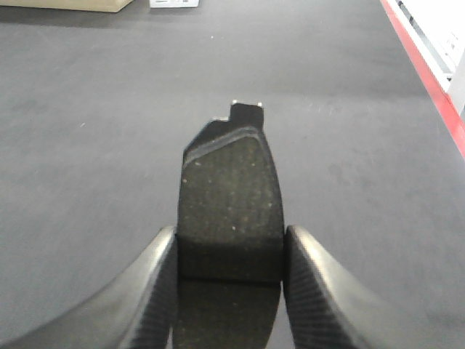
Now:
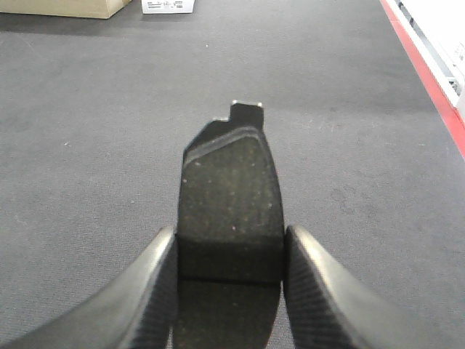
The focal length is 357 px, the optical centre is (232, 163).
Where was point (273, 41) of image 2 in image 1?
[275, 32]
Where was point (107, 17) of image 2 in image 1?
[117, 10]
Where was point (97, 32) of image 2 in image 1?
[107, 24]
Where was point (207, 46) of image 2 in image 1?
[212, 37]
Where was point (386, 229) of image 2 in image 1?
[379, 198]
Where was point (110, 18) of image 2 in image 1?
[120, 11]
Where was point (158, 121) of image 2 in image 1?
[168, 105]
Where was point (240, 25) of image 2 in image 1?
[244, 18]
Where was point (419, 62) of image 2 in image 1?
[414, 52]
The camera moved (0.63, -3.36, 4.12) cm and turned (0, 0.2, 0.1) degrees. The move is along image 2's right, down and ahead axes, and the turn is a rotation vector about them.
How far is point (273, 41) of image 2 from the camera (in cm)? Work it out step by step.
Match in image 1: (275, 32)
Lens distortion: small
Without the rotation = (275, 32) rotated by (0, -0.2, -0.1) degrees = (274, 32)
Disparity in y = 32 - 41 = -9 px, too small to triangulate
Depth ~ 85.5 cm
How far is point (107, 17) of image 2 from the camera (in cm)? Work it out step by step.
Match in image 1: (117, 10)
Lens distortion: small
Without the rotation = (117, 10) rotated by (0, -0.2, -0.1) degrees = (115, 10)
Disparity in x = 115 - 107 = 8 px, too small to triangulate
Depth ~ 96.8 cm
